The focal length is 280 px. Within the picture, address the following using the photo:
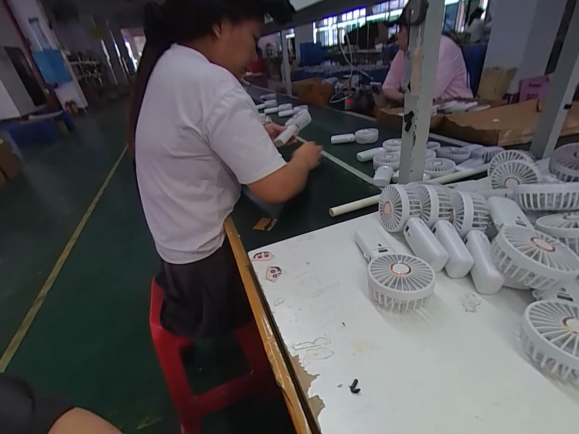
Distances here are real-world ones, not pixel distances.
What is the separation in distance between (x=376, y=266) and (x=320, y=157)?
1.925 feet

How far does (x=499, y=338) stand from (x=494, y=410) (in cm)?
9.4

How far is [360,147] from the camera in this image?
1.18 m

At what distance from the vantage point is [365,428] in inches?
10.77

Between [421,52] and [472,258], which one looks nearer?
[472,258]

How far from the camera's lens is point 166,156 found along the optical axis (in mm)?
624

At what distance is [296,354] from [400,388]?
4.74 inches

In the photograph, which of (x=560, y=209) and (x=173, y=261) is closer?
(x=560, y=209)

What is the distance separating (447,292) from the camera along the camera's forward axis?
407 mm

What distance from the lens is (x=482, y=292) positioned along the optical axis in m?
0.40

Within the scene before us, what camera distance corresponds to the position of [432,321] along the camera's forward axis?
0.37 m

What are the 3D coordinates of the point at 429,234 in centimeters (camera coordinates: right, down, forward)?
(22.3, 2.8, 45.0)

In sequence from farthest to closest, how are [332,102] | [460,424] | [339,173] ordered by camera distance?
[332,102], [339,173], [460,424]

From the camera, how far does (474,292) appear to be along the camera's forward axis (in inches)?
15.84

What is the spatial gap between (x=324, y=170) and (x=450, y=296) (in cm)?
58.6

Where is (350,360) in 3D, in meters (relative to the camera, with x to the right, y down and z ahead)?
(0.072, 0.170, 0.335)

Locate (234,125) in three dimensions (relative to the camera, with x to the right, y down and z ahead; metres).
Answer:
(-0.114, -0.189, 0.583)

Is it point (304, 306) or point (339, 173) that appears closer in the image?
point (304, 306)

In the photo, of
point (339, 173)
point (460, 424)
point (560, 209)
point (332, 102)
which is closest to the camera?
point (460, 424)

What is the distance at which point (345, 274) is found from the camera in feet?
1.49

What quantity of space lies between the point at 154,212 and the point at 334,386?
1.864 ft

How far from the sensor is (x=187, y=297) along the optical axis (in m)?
0.78

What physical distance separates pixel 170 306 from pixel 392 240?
2.064 ft
